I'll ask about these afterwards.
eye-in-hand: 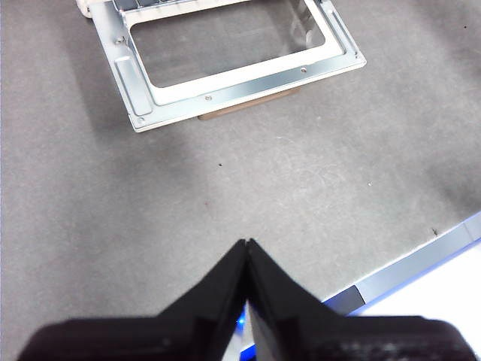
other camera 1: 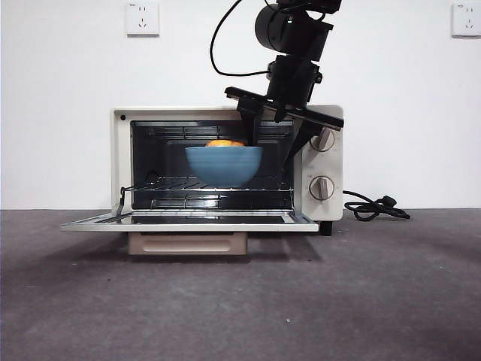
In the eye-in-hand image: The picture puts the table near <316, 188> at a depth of 0.406 m.
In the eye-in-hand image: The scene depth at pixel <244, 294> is 0.111 m.
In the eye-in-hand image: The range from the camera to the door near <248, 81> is 0.384 m.
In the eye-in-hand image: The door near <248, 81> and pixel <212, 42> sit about 0.102 m from each other.
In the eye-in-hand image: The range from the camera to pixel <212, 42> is 0.444 m.
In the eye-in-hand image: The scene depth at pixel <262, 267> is 0.104 m.
